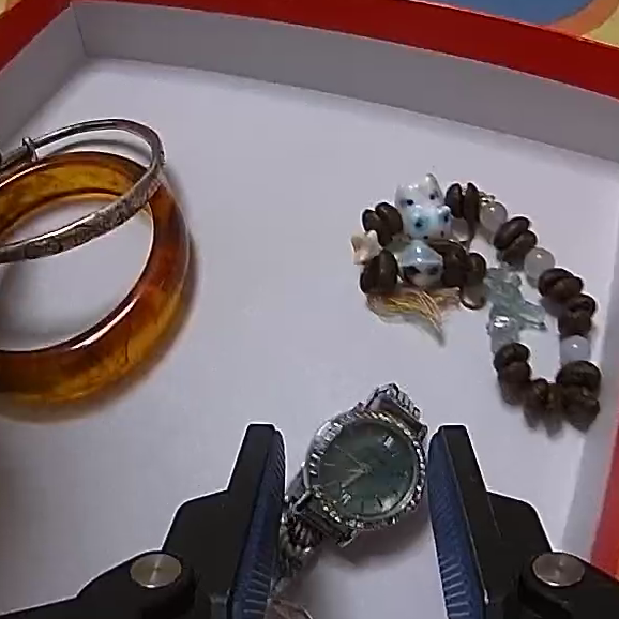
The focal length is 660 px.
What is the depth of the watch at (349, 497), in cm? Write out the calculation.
Physical size ≈ 2.2 cm
Edge pixels: (312, 439), (371, 530)
Size in pixels = √((371 − 312)² + (530 − 439)²) = 108 px
Depth = focal length × physical size ÷ size in pixels = 660 × 2.2 ÷ 108 = 13.4 cm
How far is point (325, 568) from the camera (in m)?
0.125
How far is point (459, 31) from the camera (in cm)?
17.7
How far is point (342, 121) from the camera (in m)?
0.197
